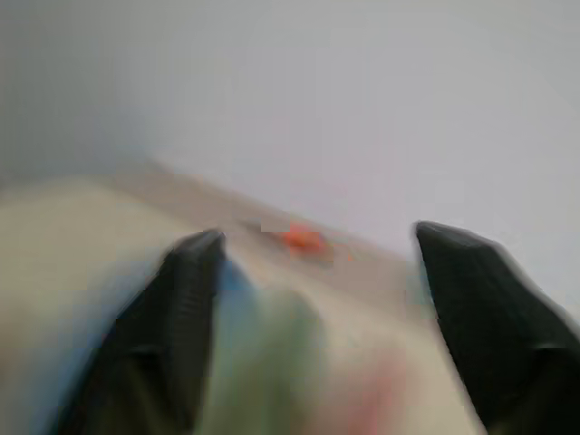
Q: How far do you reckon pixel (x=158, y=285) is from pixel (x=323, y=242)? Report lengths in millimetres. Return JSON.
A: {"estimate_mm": 586}
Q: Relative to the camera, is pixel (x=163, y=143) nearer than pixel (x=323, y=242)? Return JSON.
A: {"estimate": false}
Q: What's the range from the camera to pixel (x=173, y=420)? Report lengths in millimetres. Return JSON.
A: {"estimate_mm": 67}
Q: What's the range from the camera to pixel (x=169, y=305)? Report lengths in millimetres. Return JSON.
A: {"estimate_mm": 66}
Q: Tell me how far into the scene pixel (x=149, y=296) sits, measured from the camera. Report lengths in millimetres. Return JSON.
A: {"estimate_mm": 68}
